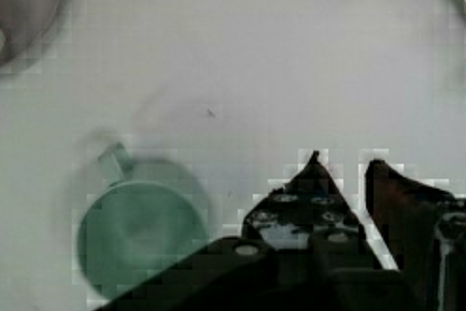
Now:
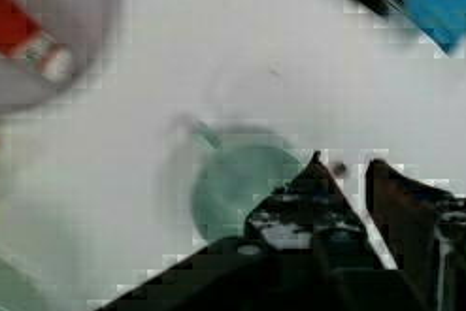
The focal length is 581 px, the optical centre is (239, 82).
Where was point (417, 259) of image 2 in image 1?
on the gripper
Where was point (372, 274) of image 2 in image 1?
on the gripper
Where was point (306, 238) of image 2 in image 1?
on the gripper
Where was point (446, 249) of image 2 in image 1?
on the gripper
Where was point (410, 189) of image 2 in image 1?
on the gripper
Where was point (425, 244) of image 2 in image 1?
on the gripper
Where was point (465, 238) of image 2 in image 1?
on the gripper
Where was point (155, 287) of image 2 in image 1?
on the gripper
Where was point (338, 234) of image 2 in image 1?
on the gripper
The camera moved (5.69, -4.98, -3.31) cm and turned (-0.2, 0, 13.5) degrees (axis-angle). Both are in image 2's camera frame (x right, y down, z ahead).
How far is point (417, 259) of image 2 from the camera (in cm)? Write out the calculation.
Match in image 1: it moves with the camera, so can't triangulate
Depth: about 13.3 cm
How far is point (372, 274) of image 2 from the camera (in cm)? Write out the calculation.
Match in image 1: it moves with the camera, so can't triangulate
Depth: about 9.0 cm
